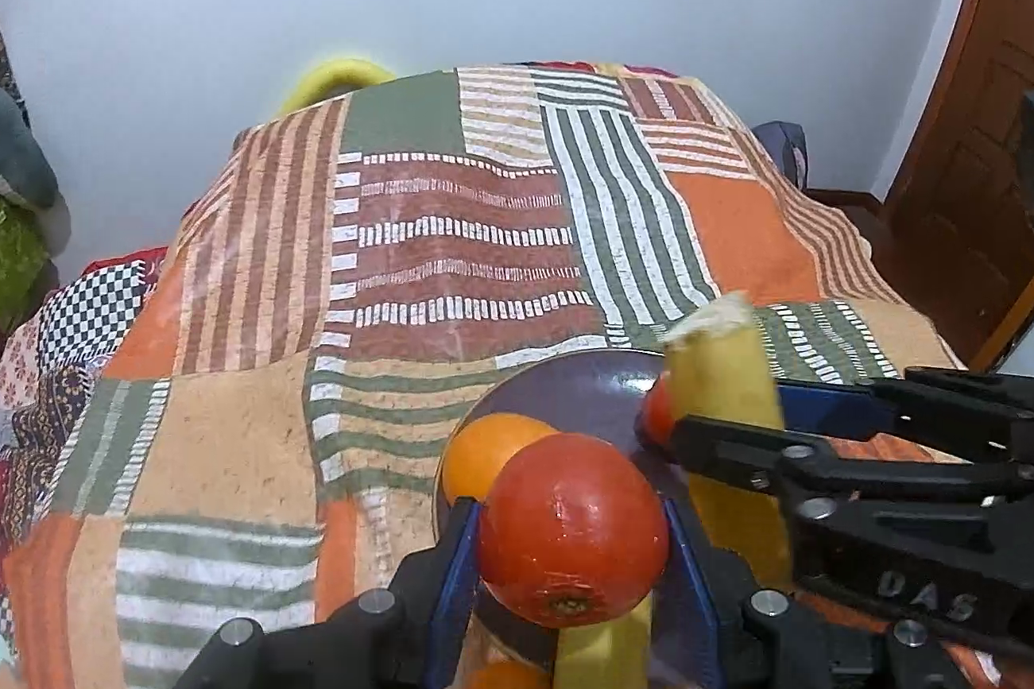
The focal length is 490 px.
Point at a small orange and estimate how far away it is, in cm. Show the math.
Pixel: (475, 454)
Opposite edges: (443, 490), (525, 415)
Size in pixels = √((525 − 443)² + (490 − 415)²) = 111 px
Real size ≈ 4.6 cm
Distance from the camera = focal length × real size / size in pixels = 490 × 4.6 / 111 = 20.3 cm
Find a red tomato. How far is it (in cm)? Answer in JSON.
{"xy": [572, 537], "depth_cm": 9.4}
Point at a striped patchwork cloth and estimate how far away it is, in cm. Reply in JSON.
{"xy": [391, 246], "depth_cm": 33.4}
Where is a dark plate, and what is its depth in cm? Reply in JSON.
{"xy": [594, 390], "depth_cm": 28.1}
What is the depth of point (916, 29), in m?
1.167
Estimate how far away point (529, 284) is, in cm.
35.6
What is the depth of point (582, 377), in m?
0.284
